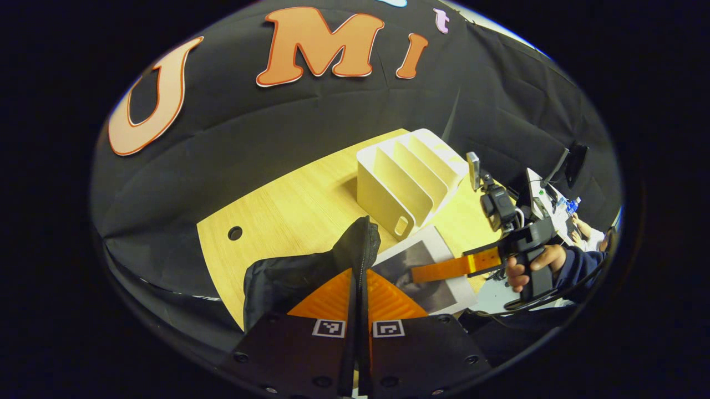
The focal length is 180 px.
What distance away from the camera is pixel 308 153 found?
2.017ft

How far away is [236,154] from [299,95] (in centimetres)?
26.6

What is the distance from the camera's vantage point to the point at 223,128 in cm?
32.5

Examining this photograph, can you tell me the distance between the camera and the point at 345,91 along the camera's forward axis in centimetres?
47.5

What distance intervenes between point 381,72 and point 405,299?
72.2cm

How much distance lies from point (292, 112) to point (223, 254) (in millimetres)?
520

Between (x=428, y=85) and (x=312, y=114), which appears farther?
(x=428, y=85)

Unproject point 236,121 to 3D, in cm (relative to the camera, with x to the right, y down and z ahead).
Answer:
(-30.0, -23.8, 33.5)

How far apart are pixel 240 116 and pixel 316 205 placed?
382 millimetres

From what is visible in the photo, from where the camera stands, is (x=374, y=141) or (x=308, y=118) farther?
(x=374, y=141)

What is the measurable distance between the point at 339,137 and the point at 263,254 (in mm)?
540

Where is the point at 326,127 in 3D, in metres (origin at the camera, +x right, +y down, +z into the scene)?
(-0.094, -0.300, 0.569)

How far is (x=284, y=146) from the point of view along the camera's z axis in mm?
517

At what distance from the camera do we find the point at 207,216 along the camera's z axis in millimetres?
485

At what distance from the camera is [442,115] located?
1035 mm

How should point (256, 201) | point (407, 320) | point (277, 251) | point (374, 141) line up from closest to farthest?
point (407, 320), point (277, 251), point (256, 201), point (374, 141)

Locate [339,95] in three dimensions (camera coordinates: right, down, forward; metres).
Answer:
(-0.045, -0.393, 0.471)

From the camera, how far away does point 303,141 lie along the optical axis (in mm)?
553

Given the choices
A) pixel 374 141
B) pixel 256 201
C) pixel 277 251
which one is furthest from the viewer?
pixel 374 141

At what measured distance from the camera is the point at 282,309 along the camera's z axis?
0.278 m

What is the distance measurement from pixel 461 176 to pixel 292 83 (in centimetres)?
58.6

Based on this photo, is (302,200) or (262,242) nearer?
(262,242)

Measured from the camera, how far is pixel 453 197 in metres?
0.603
